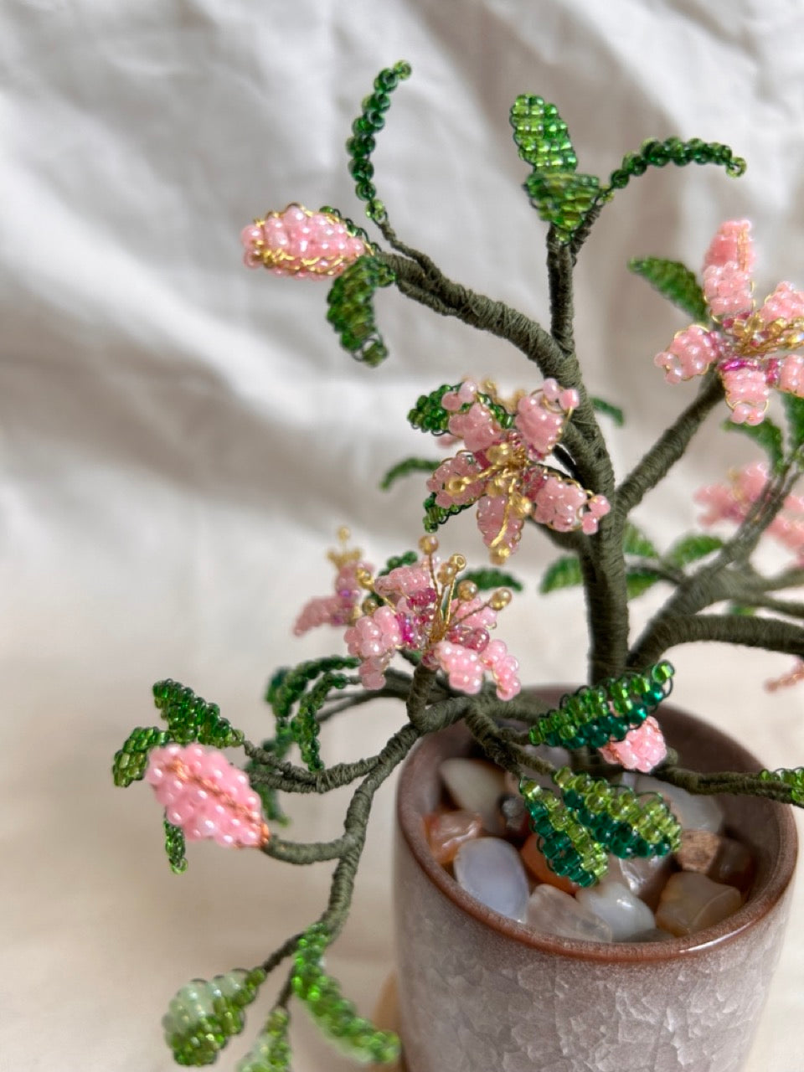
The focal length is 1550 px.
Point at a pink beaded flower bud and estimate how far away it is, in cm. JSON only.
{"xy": [301, 244], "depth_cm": 21.6}
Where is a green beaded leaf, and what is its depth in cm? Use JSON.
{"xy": [368, 137], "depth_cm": 23.1}
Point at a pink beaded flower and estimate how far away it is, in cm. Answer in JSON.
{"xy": [512, 467], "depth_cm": 23.0}
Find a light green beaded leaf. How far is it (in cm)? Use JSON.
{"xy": [337, 1006], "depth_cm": 20.9}
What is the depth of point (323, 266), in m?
0.217
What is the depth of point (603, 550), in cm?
26.0
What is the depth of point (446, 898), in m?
0.252
